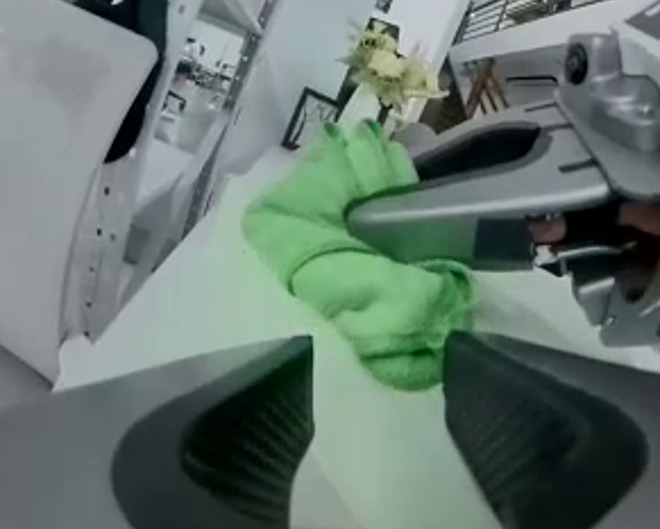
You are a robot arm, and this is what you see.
The surface at (529, 44) has a depth from the camera of 328.8 centimeters.
The surface at (466, 230) has a depth from the camera of 11.4 centimeters.
The surface at (568, 175) has a depth from the camera of 9.3 centimeters.
The surface at (438, 230) has a depth from the camera of 11.9 centimeters.
The surface at (624, 98) has a depth from the camera of 7.7 centimeters.
The surface at (71, 130) has a depth from the camera of 29.0 centimeters.
The range from the camera to the surface at (375, 103) is 60.5 centimeters.
The surface at (466, 230) lies at a distance from the surface at (624, 98) of about 7.1 centimeters.
